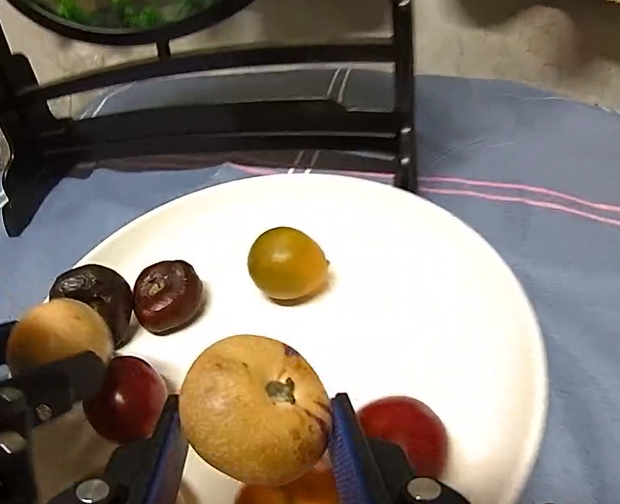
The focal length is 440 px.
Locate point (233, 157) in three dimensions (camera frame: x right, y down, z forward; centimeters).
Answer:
(-6.2, -7.9, 35.8)

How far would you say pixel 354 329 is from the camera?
0.219 metres

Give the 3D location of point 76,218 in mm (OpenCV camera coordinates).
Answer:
(-191, -31, 326)

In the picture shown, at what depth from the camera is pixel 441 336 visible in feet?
0.672

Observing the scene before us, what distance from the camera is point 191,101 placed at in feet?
1.514

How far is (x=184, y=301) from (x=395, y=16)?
207 millimetres

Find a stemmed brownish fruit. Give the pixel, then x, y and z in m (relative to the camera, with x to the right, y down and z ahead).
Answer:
(256, 408), at (-0.012, 0.036, 0.096)

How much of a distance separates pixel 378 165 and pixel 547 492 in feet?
0.837

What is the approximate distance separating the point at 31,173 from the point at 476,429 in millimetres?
415

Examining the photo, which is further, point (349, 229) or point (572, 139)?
point (572, 139)

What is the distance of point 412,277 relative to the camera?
231 mm

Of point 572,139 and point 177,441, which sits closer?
point 177,441

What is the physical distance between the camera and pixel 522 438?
14.1 cm

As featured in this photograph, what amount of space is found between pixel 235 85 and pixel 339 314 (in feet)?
1.144

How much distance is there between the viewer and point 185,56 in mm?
288

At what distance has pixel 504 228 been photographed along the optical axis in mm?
260

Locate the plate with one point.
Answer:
(446, 272)

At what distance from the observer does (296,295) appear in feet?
0.745

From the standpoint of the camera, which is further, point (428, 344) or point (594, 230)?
point (594, 230)
